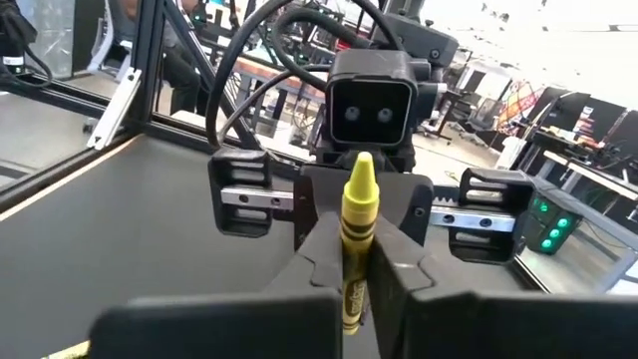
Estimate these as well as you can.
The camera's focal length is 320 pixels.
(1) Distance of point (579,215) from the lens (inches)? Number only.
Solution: 110
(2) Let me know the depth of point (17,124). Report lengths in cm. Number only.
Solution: 194
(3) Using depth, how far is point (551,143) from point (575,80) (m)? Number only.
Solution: 1.16
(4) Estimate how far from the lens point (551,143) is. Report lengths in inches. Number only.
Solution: 134
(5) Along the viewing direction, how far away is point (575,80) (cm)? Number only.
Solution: 389
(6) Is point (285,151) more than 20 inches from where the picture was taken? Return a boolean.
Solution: true
